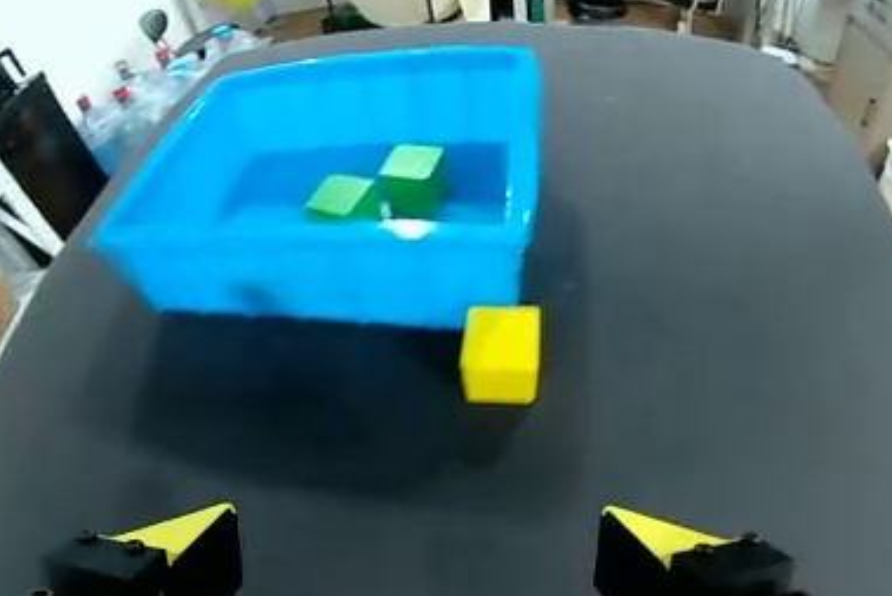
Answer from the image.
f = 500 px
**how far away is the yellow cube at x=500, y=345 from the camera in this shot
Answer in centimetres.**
20.1cm

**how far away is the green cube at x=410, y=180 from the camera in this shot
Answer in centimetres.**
26.3cm

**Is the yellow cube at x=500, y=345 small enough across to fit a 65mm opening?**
yep

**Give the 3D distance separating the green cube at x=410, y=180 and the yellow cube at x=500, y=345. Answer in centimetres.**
11.4cm

